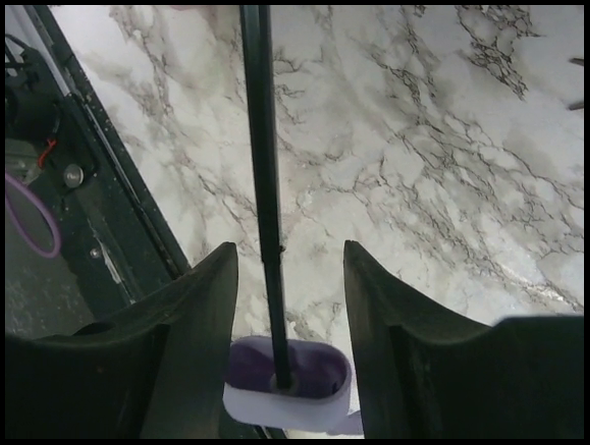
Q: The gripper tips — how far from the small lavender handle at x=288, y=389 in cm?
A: 5.8 centimetres
